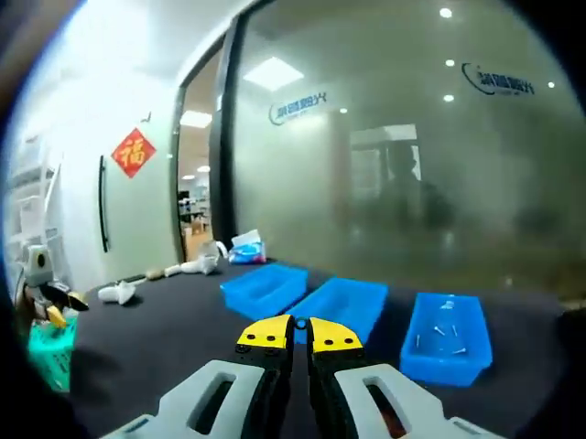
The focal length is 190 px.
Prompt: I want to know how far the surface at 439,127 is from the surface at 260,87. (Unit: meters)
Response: The distance is about 0.682 meters.

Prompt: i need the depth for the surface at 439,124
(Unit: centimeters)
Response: The surface at 439,124 sits about 31.5 centimeters away.

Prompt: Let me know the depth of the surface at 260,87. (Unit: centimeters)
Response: About 64.1 centimeters from the camera.

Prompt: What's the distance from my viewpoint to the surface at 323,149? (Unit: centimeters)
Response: I'd say 52.0 centimeters.

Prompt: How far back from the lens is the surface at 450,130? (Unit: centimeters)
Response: That's 30.1 centimeters.

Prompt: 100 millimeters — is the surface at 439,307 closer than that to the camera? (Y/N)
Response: N

